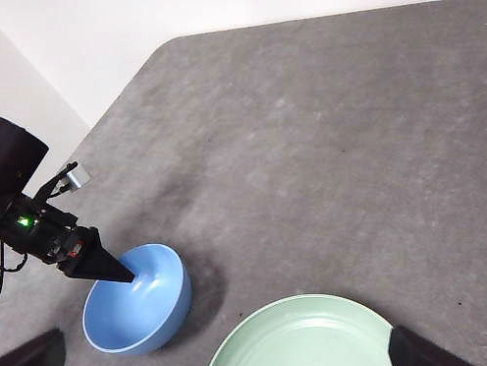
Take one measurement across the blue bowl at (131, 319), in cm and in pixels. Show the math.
Actual size ~ 12.9 cm
Edges: (97, 347), (180, 261)
Apparent size = sqrt((180 - 97)**2 + (347 - 261)**2) = 120 px
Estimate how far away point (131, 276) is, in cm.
53.9
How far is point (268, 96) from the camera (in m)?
0.70
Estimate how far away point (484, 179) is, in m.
0.44
